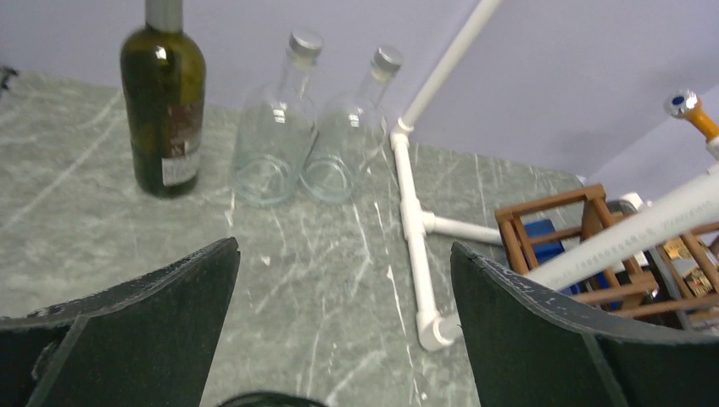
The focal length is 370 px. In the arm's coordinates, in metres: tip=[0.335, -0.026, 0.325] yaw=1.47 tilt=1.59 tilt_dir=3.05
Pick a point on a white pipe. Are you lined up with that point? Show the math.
White pipe: at (688, 208)
Where the gripper would land if it went straight down: (239, 404)
Offset right in the image: about 0.225 m
Offset up in the image: about 0.071 m
Image right, in the arm's axes = (cos(yaw), sin(yaw)) = (cos(1.47), sin(1.47)) = (0.101, 0.995)
Image up, in the arm's axes = (-sin(yaw), cos(yaw)) = (-0.995, 0.101)
Move = offset right * image right + offset up * image up = 0.225 * (0.101, 0.995) + 0.071 * (-0.995, 0.101) = (-0.048, 0.231) m
Target = tip + move = (0.335, -0.026) + (-0.048, 0.231) = (0.287, 0.205) m
Length of the move = sqrt((-0.048)^2 + 0.231^2) = 0.236 m
Lined up (within 0.02 m)? 0.236 >= 0.02, so no
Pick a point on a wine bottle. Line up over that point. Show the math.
Wine bottle: at (163, 69)
Where the gripper would land if it went straight down: (239, 404)
Offset right in the image: about -0.144 m
Offset up in the image: about 0.218 m
Image right, in the arm's axes = (cos(yaw), sin(yaw)) = (cos(1.47), sin(1.47)) = (0.101, 0.995)
Image up, in the arm's axes = (-sin(yaw), cos(yaw)) = (-0.995, 0.101)
Move = offset right * image right + offset up * image up = -0.144 * (0.101, 0.995) + 0.218 * (-0.995, 0.101) = (-0.231, -0.121) m
Target = tip + move = (0.335, -0.026) + (-0.231, -0.121) = (0.104, -0.147) m
Length of the move = sqrt((-0.231)^2 + (-0.121)^2) = 0.261 m
Already lined up (within 0.02 m)? 0.261 >= 0.02, so no
